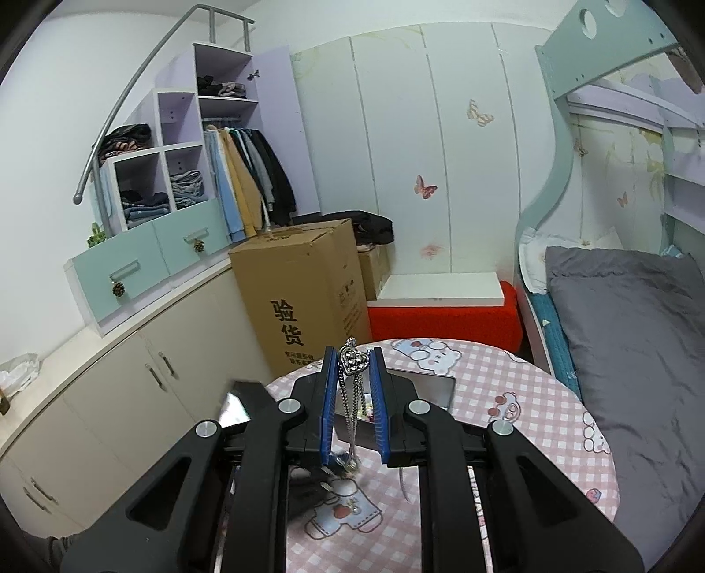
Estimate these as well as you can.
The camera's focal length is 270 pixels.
Operator: So how far away from us is the point at [268, 119] in this picture?
Robot: Roughly 1.32 m.
Operator: what is distance between the point at [519, 340] and the point at [449, 296]
Robot: Roughly 0.43 m.
Operator: What depth does the camera see the point at [243, 116] at?
Robot: Roughly 1.36 m.
